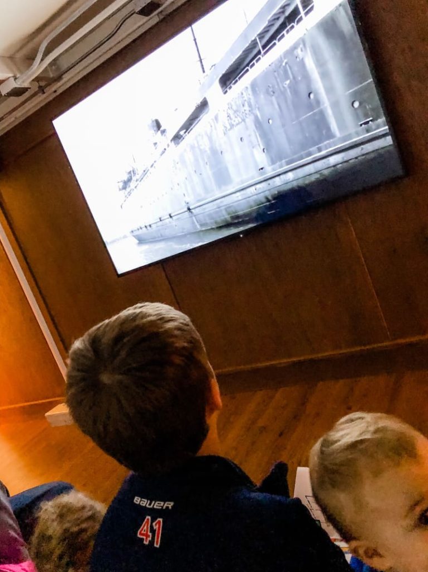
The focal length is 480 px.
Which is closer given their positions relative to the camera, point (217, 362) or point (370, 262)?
point (370, 262)

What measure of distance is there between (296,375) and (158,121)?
1558 millimetres

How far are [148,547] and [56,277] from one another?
293 centimetres

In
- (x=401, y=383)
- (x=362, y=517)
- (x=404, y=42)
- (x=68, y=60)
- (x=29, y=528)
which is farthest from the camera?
(x=68, y=60)

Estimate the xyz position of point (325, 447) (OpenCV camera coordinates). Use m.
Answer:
(0.22, 0.32, 0.96)

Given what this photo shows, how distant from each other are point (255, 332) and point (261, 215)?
0.71m

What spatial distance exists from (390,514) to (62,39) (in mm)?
2817

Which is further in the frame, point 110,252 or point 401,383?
point 110,252

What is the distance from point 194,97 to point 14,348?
8.27 ft

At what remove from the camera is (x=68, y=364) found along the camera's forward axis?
844 millimetres

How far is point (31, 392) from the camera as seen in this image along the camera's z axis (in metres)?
3.87

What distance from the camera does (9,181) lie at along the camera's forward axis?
331 cm

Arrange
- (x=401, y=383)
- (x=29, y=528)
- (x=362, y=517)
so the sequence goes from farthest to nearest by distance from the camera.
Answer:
(x=401, y=383) > (x=29, y=528) > (x=362, y=517)

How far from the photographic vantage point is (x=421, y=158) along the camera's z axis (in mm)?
2031

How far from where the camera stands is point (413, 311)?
226 cm

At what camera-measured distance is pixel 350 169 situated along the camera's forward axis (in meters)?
2.11

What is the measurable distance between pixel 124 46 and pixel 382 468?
96.3 inches

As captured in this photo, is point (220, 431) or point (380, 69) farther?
point (220, 431)

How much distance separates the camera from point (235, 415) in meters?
2.66

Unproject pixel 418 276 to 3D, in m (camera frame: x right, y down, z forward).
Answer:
(0.93, -0.04, 2.19)

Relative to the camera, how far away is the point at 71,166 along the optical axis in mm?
2902

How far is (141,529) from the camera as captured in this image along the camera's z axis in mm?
738

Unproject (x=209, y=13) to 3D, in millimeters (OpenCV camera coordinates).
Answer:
(-22, -1239, 2189)
